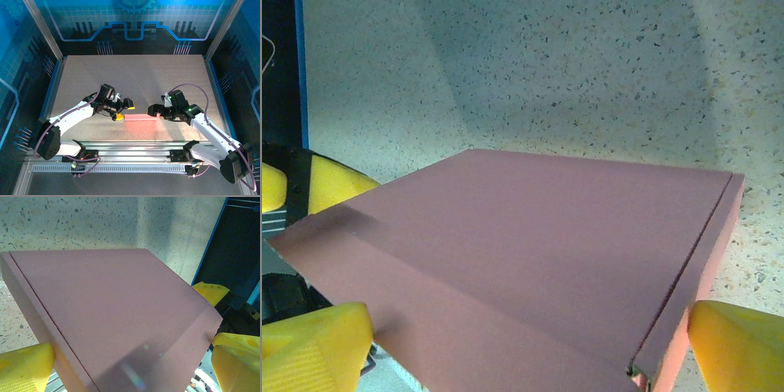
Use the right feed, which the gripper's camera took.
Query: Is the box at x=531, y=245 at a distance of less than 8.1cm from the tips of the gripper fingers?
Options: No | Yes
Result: Yes
